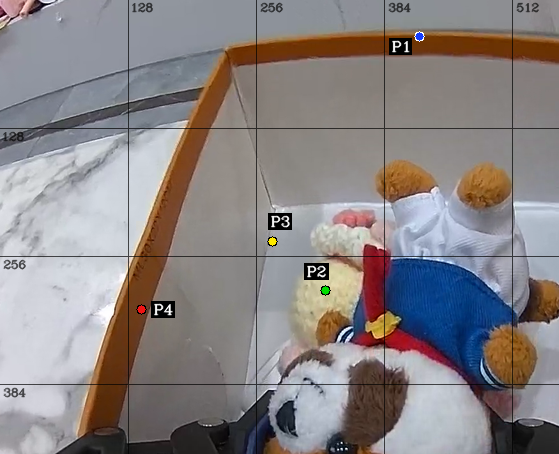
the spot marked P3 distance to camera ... 28 cm
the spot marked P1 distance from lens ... 20 cm
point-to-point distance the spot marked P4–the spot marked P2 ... 7 cm
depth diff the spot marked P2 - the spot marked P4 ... 3 cm
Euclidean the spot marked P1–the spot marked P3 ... 14 cm
